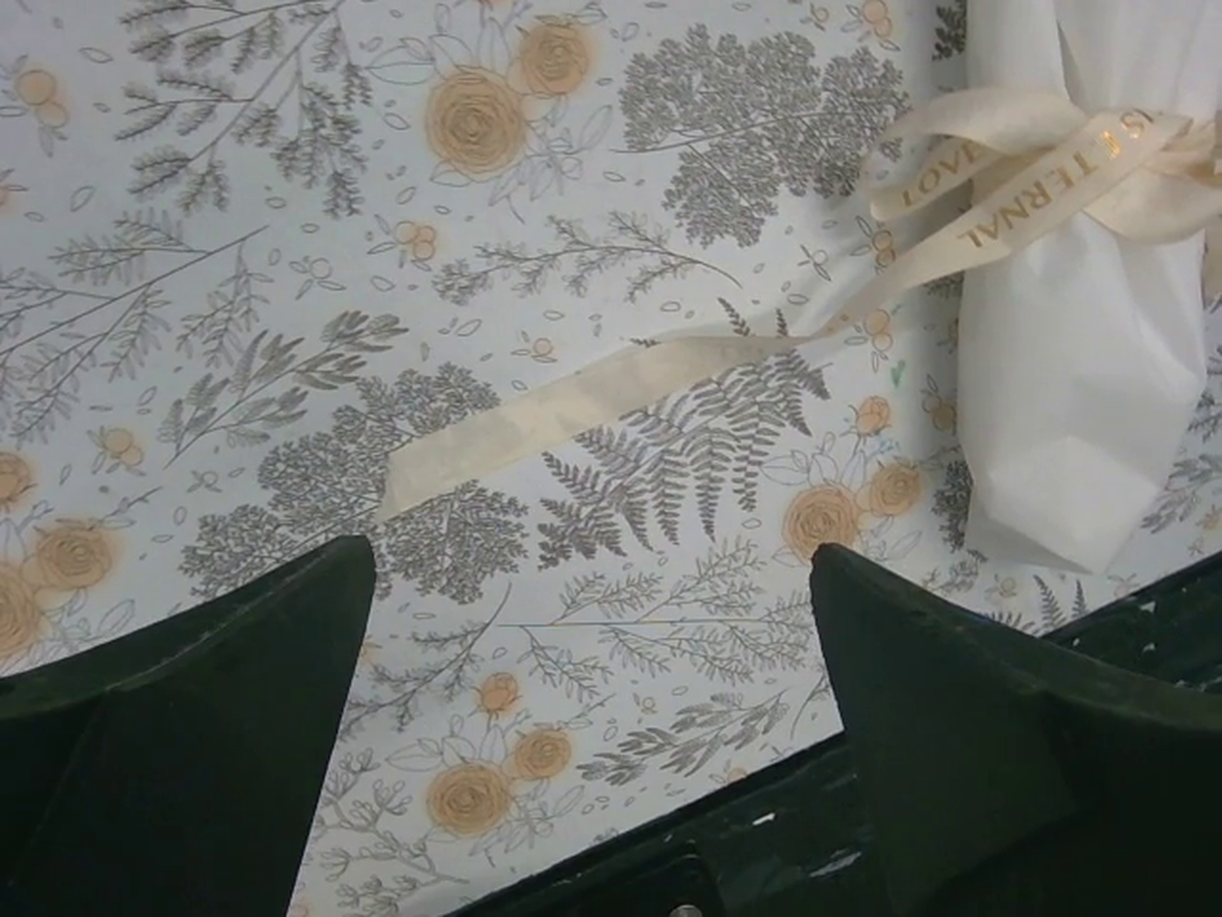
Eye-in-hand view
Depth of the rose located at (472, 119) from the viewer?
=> 298 millimeters
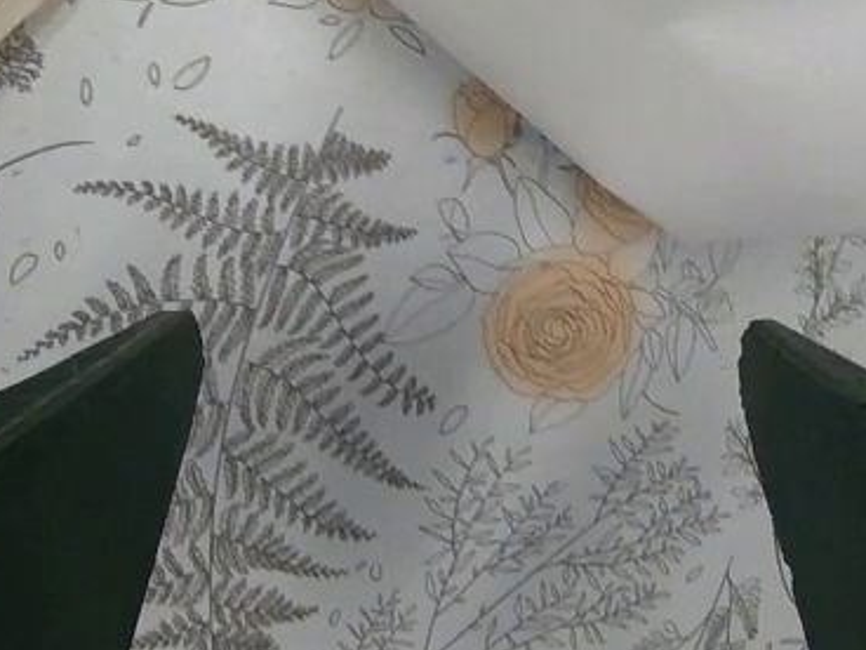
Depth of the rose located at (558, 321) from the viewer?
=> 234 millimeters
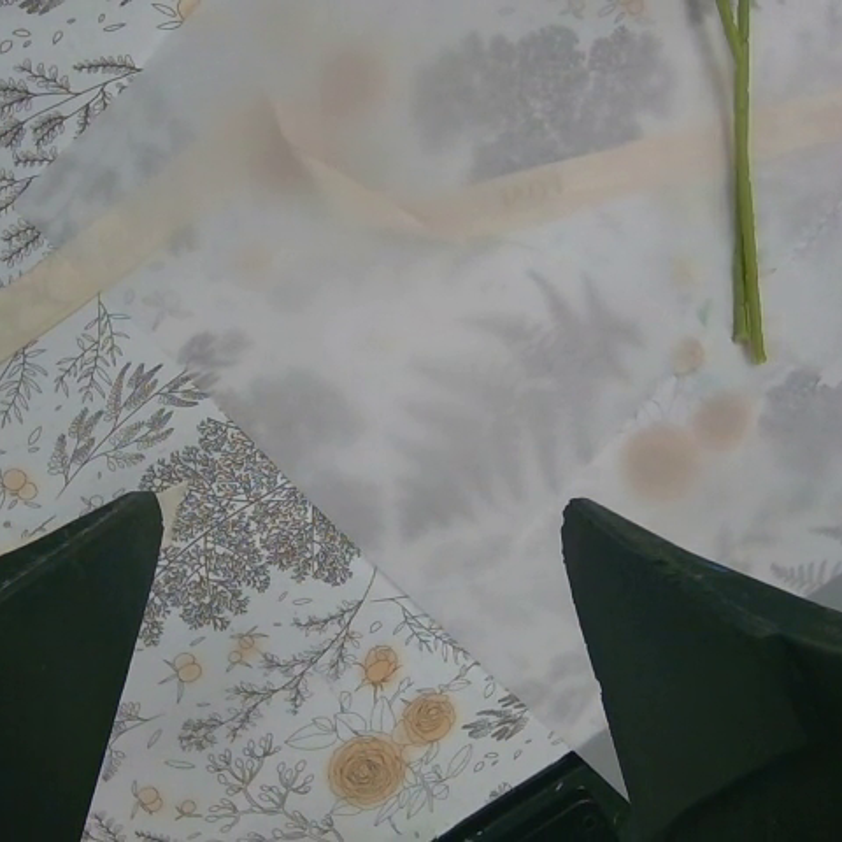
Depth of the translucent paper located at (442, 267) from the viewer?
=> 324 millimeters
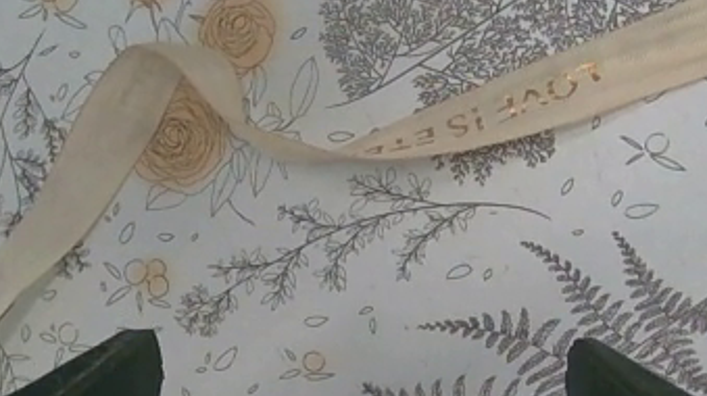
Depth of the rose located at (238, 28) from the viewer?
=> 277 millimeters
